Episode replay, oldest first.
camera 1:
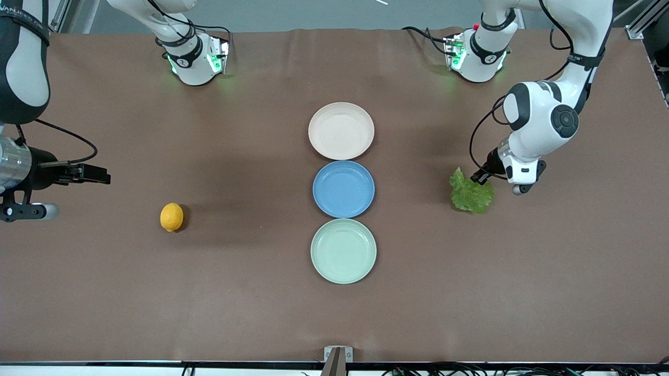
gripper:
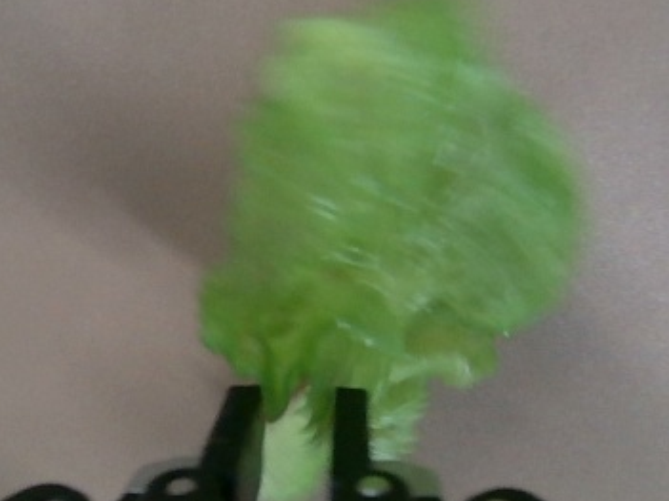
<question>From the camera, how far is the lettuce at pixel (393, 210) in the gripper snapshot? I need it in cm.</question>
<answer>Roughly 17.5 cm.</answer>
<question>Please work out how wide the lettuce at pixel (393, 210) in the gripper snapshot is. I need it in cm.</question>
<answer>10.6 cm or so.</answer>
